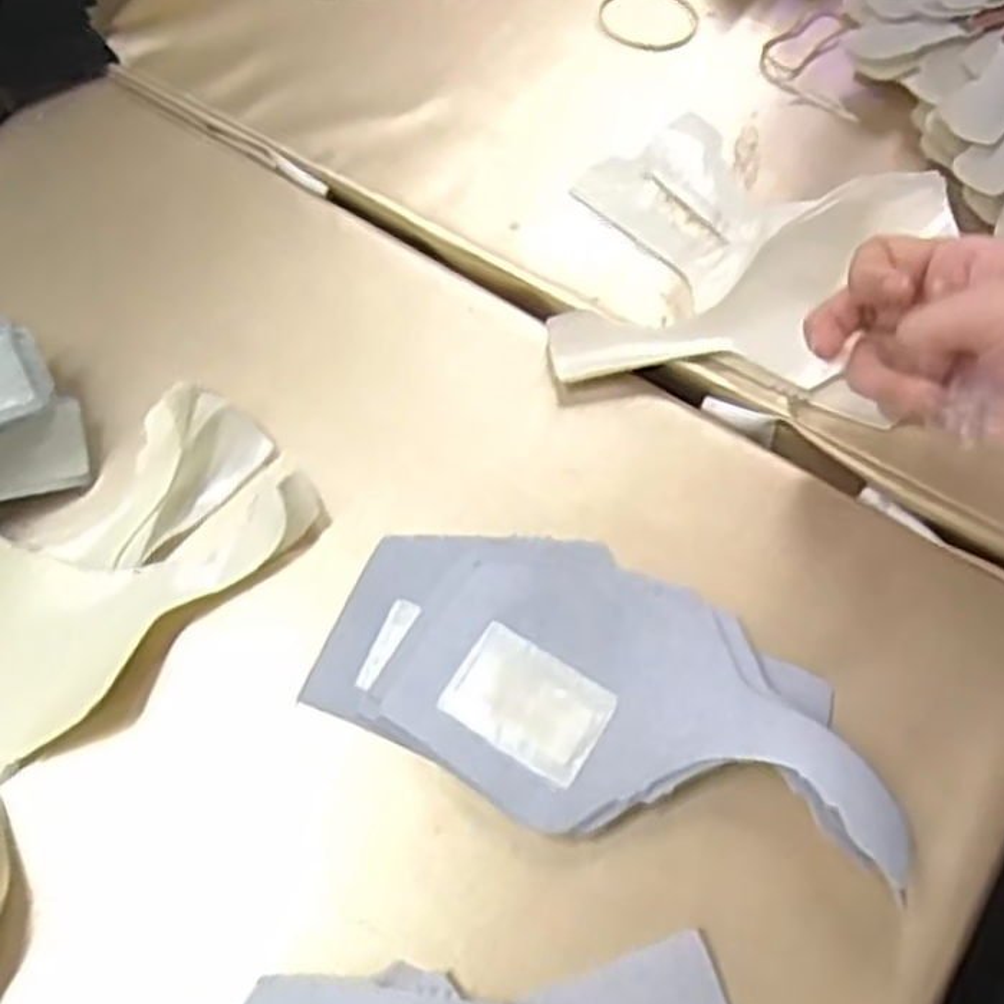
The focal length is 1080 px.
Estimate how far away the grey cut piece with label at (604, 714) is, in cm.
38.3
